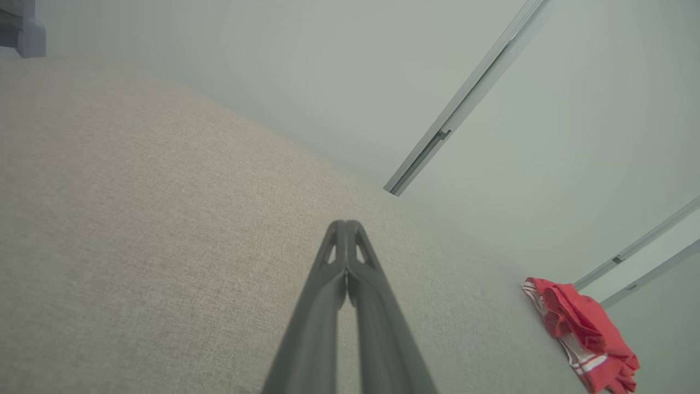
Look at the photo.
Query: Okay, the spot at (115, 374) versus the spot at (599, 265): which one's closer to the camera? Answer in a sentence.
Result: In this photo, of the spot at (115, 374) and the spot at (599, 265), the one closer to the camera is the spot at (115, 374).
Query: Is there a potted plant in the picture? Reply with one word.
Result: No
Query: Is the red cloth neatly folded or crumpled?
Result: The red cloth is crumpled.
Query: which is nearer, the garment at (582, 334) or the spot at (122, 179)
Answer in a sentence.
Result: Between the garment at (582, 334) and the spot at (122, 179), the one that comes first in depth is the spot at (122, 179).
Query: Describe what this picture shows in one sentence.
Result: A grey gripper points out over a pale, speckled surface, with a red and white cloth lying near pale panels on the right.
